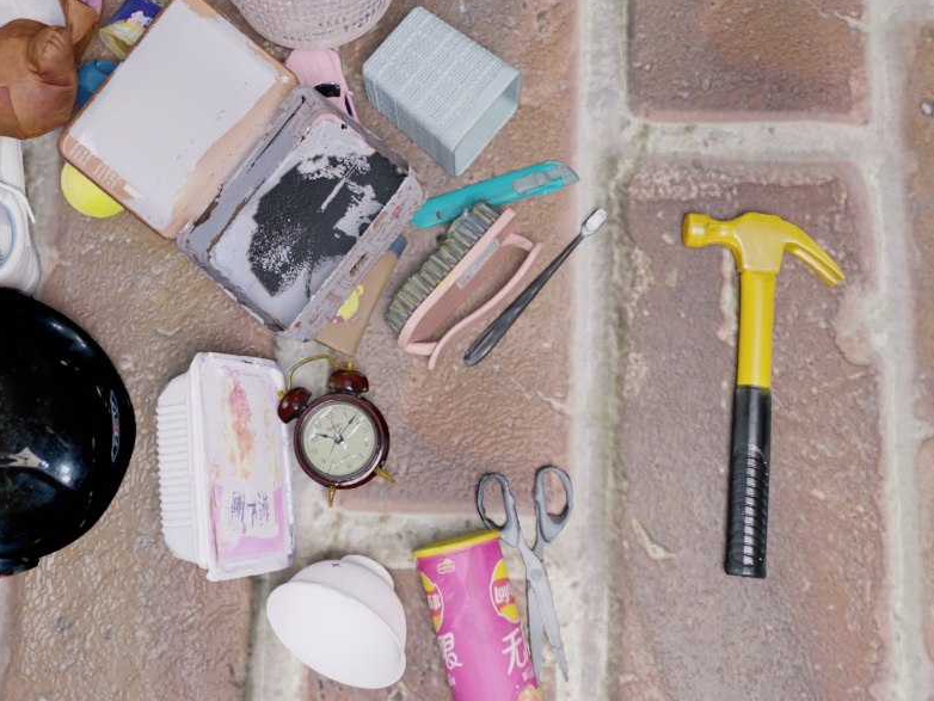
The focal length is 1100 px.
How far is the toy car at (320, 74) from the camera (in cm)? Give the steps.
Edge pixels: (285, 61), (356, 110)
Actual size parallel to the image plane ≈ 7.7 cm
Size in the image = √((356 - 285)² + (110 - 61)²) = 86 px
Distance = focal length · actual size / size in the image = 1100 · 7.7 / 86 = 98.5 cm
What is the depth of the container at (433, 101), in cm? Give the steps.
Edge pixels: (384, 40), (495, 135)
Actual size parallel to the image plane ≈ 12.6 cm
Size in the image = √((495 - 384)² + (135 - 40)²) = 146 px
Distance = focal length · actual size / size in the image = 1100 · 12.6 / 146 = 94.9 cm
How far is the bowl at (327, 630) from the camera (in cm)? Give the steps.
Edge pixels: (267, 619), (405, 619)
Actual size parallel to the image plane ≈ 11.0 cm
Size in the image = 405 - 267 = 138 px
Distance = focal length · actual size / size in the image = 1100 · 11.0 / 138 = 87.7 cm
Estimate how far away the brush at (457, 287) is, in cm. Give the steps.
Edge pixels: (398, 347), (523, 236)
Actual size parallel to the image plane ≈ 14.1 cm
Size in the image = √((523 - 398)² + (347 - 236)²) = 167 px
Distance = focal length · actual size / size in the image = 1100 · 14.1 / 167 = 92.9 cm
